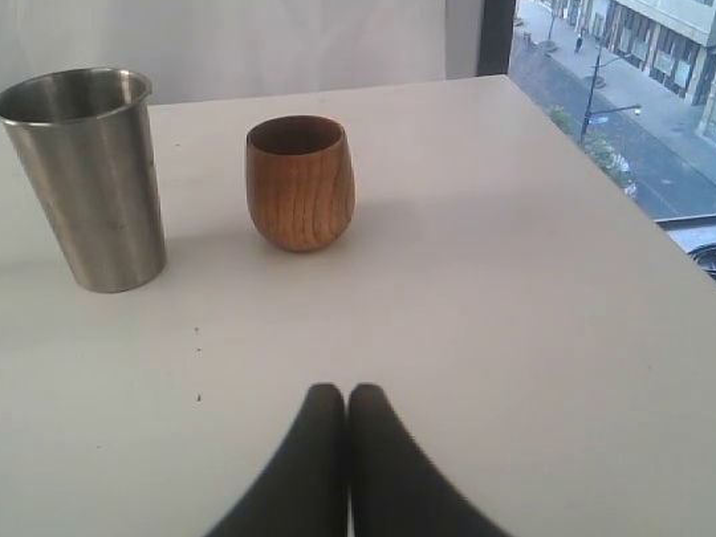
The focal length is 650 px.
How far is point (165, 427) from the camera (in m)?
0.350
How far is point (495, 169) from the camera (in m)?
0.588
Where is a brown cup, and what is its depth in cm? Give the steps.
Position in the image: (298, 171)
Edges: (297, 115), (303, 251)
Size in pixels = √((303 − 297)² + (251 − 115)²) = 136 px
Actual size ≈ 9.5 cm
Depth = focal length × actual size ÷ size in pixels = 650 × 9.5 ÷ 136 = 45.4 cm
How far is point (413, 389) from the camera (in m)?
0.366
